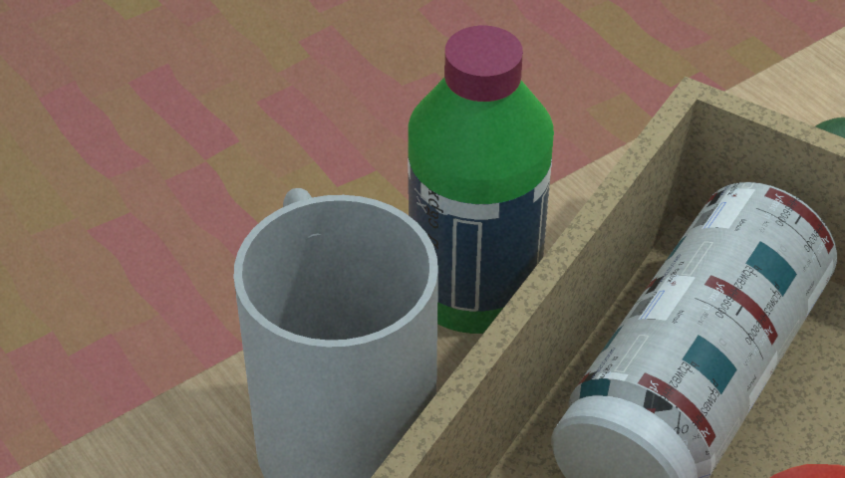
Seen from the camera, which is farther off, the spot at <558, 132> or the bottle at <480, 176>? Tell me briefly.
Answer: Looks like the spot at <558, 132>.
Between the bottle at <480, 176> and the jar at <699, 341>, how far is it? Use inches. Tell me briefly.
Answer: The distance is about 4.1 in.
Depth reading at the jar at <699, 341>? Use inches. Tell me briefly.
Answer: Depth: 23.6 in.
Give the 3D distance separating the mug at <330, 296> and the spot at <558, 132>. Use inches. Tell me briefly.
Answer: 41.5 in
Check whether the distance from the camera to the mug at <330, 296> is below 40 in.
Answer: Yes.
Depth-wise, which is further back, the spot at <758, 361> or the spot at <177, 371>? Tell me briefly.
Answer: The spot at <177, 371> is the farther one.
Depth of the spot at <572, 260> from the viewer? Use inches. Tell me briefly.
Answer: Roughly 24.1 in from the viewpoint.
